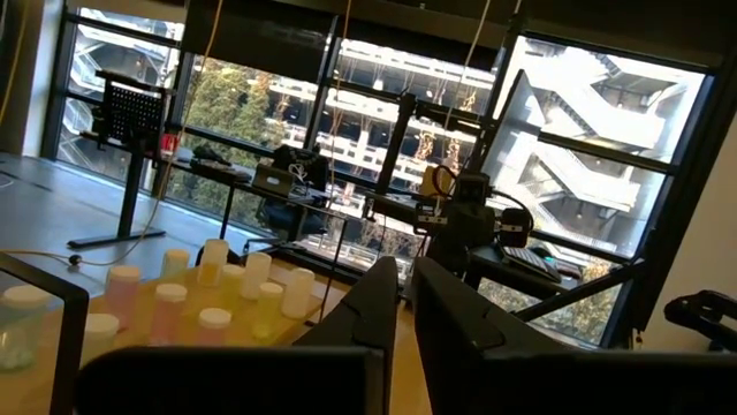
Input: The surface at (133, 80) or the surface at (645, 105): which one is farther away from the camera?
Output: The surface at (645, 105)
Input: Compute the norm of the vector from the surface at (88, 66) to the surface at (645, 105). No need to be exact.
Output: ~5.2 meters
Input: Is the surface at (88, 66) farther from the camera than the surface at (636, 231), or is it the other way around?
Output: The surface at (88, 66)
Input: Looking at this photo, is the surface at (600, 84) or the surface at (68, 278) farther from where the picture was taken?
Output: The surface at (600, 84)
Input: What distance is there between the surface at (68, 278) and the surface at (133, 80)? No need to be exact.
Output: ~1.2 meters
